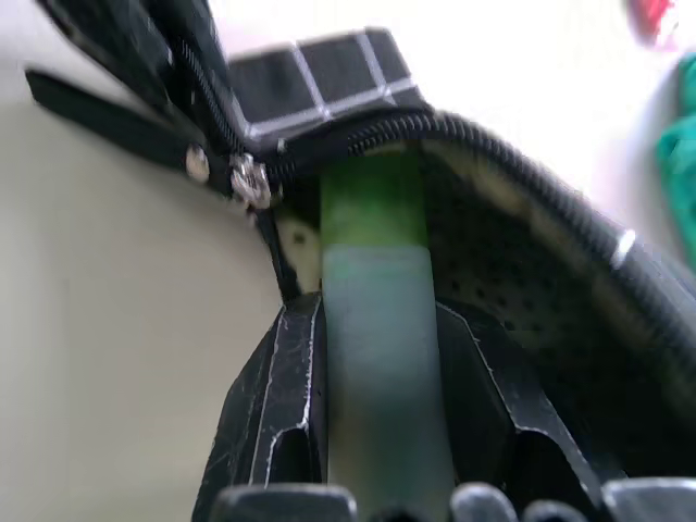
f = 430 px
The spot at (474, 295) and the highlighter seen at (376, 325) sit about 0.03 meters from each other.
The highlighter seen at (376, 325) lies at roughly 0.08 meters from the camera.
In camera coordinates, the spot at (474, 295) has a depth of 0.10 meters.
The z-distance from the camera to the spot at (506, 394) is 0.06 meters.
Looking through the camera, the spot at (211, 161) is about 0.10 meters away.
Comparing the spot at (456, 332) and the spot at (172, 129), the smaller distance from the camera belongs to the spot at (456, 332).
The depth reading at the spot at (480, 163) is 0.08 meters.
